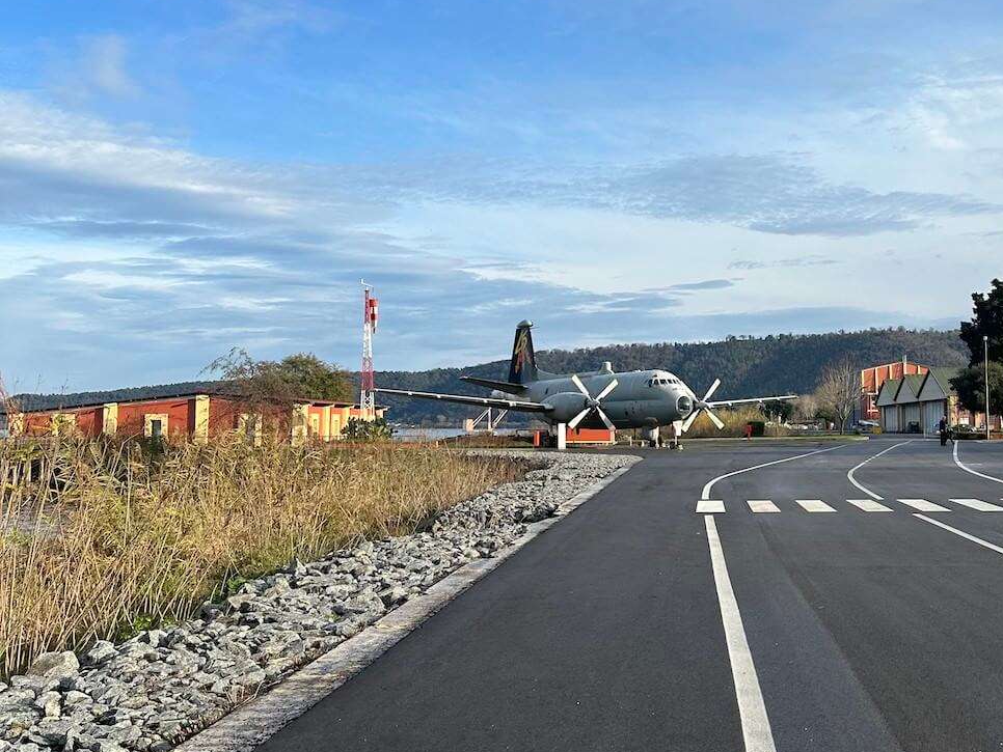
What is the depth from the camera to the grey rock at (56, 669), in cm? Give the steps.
Edge pixels: (25, 675), (79, 665)
Real size across the line of sight ~ 37.8 cm
Size in pixels = sqrt((79 - 25)**2 + (675 - 665)**2) = 55 px
Focal length ~ 1230 px
Depth = focal length * real size / size in pixels = 1230 * 37.8 / 55 = 845.3 cm
